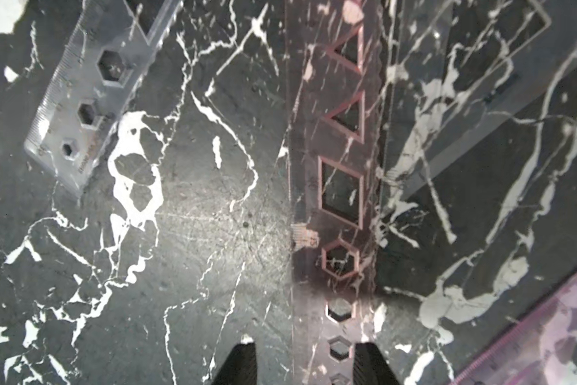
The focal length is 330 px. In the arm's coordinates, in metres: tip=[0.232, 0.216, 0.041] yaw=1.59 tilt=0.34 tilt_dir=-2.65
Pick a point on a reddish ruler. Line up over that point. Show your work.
Reddish ruler: pixel (334, 129)
Spot straight below the gripper: (333, 298)
Error right in the picture ~ -0.001 m
Error up in the picture ~ 0.061 m
Picture right, in the arm's axes = (cos(yaw), sin(yaw)) = (cos(1.59), sin(1.59)) = (-0.019, 1.000)
Picture up, in the arm's axes = (-sin(yaw), cos(yaw)) = (-1.000, -0.019)
Move = error right * picture right + error up * picture up = -0.001 * (-0.019, 1.000) + 0.061 * (-1.000, -0.019) = (-0.061, -0.002) m
Goal = tip + move = (0.232, 0.216) + (-0.061, -0.002) = (0.171, 0.214) m
Distance to move = sqrt((-0.061)**2 + (-0.002)**2) = 0.061 m
Lined up to begin with (within 0.02 m)? 0.061 >= 0.02, so no
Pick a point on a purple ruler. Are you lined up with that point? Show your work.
Purple ruler: pixel (527, 374)
Spot straight below the gripper: (333, 298)
Error right in the picture ~ 0.072 m
Error up in the picture ~ -0.021 m
Picture right, in the arm's axes = (cos(yaw), sin(yaw)) = (cos(1.59), sin(1.59)) = (-0.019, 1.000)
Picture up, in the arm's axes = (-sin(yaw), cos(yaw)) = (-1.000, -0.019)
Move = error right * picture right + error up * picture up = 0.072 * (-0.019, 1.000) + (-0.021) * (-1.000, -0.019) = (0.020, 0.072) m
Goal = tip + move = (0.232, 0.216) + (0.020, 0.072) = (0.252, 0.288) m
Distance to move = sqrt(0.020**2 + 0.072**2) = 0.075 m
Lined up (within 0.02 m)? 0.075 >= 0.02, so no
